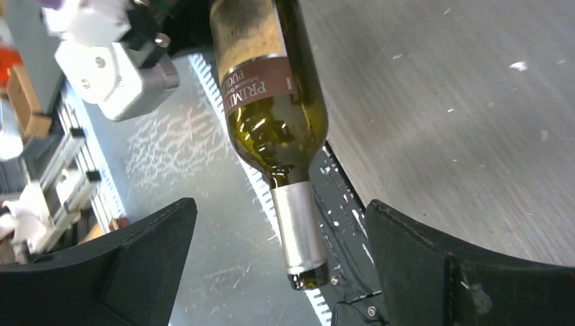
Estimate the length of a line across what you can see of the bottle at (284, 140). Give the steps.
True size ≈ 6.2 cm
Edges: (235, 149), (326, 133)
Apparent size = √((326 - 235)² + (149 - 133)²) = 92 px
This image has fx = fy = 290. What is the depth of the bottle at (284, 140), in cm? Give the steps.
Depth = focal length · true size / apparent size = 290 · 6.2 / 92 = 19.5 cm
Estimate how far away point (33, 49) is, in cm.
76.7
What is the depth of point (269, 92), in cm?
18.2
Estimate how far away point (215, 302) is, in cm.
49.4
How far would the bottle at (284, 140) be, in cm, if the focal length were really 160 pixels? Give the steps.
Depth = focal length · true size / apparent size = 160 · 6.2 / 92 = 10.8 cm
